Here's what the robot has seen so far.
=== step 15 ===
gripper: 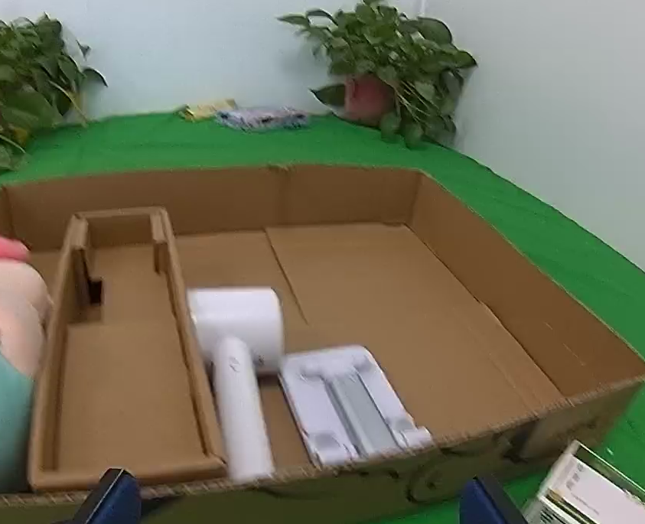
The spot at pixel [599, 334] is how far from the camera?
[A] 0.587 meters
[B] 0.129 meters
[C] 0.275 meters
C
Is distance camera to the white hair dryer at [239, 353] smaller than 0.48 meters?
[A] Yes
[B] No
A
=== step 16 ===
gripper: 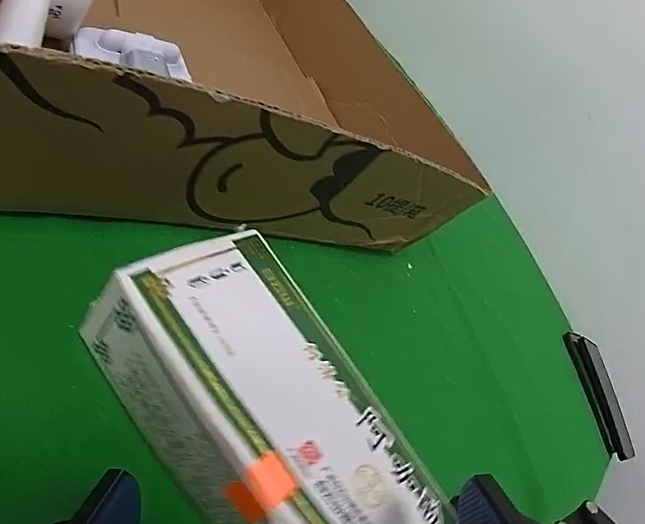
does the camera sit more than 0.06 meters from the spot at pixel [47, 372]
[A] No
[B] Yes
B
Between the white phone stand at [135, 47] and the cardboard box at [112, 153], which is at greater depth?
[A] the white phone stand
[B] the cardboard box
A
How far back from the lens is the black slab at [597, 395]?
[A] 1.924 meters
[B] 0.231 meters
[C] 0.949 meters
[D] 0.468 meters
D
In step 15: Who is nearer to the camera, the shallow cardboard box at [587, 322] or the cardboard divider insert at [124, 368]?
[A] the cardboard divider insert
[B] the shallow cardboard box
A
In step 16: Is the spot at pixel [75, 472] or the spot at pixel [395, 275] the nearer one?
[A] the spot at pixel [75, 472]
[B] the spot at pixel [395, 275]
A
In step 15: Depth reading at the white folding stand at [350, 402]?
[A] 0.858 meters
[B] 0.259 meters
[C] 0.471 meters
B
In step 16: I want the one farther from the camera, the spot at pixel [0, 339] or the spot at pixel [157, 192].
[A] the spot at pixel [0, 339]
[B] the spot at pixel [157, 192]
B
